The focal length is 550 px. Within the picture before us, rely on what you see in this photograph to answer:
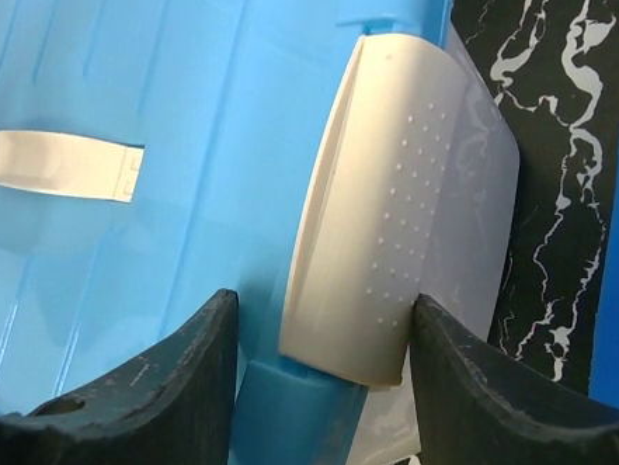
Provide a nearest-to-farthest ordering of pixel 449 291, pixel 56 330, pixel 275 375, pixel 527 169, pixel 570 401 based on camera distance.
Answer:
1. pixel 570 401
2. pixel 275 375
3. pixel 449 291
4. pixel 56 330
5. pixel 527 169

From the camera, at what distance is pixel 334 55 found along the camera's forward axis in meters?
0.15

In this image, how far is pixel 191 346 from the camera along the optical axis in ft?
0.34

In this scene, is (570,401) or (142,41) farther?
(142,41)

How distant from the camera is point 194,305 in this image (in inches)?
6.30

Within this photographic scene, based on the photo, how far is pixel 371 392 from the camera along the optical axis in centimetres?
14.4

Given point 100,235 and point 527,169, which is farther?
point 527,169

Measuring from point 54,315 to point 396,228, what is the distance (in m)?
0.14

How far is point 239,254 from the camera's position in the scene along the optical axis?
6.03 inches

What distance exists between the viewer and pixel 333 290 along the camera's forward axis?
12.5 centimetres

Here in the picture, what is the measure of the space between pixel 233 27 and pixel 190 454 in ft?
0.45

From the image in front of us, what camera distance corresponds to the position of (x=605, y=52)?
28.7 cm

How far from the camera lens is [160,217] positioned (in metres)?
0.18

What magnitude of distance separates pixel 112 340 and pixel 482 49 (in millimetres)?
270

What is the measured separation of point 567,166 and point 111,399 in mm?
269

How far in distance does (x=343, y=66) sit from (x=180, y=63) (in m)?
0.07

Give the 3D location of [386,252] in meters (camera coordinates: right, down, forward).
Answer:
(0.018, 0.005, 0.128)

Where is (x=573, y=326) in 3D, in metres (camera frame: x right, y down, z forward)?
(0.130, 0.046, 0.263)

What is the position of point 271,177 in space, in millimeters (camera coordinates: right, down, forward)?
(-10, -15, 152)

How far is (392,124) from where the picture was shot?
0.428 feet

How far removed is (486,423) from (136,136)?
0.16 metres

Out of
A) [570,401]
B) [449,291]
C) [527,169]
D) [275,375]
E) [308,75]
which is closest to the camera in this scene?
[570,401]
